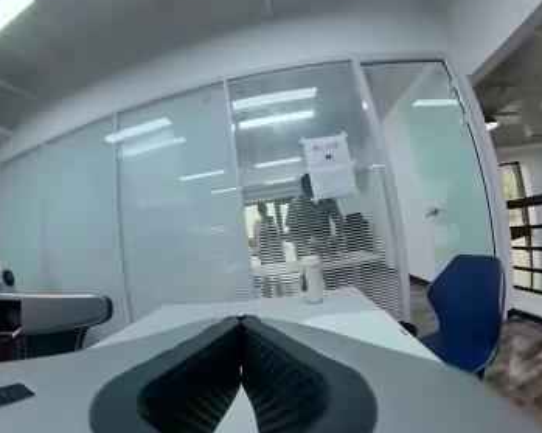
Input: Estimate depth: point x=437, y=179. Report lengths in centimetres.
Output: 170.3 centimetres
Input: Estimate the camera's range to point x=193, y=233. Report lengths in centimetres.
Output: 168.8 centimetres
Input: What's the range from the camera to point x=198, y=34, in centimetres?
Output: 176.2 centimetres
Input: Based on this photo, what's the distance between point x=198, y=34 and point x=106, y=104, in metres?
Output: 1.114 metres
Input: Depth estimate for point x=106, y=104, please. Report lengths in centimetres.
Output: 179.4 centimetres
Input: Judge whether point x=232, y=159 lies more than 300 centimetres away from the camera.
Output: No
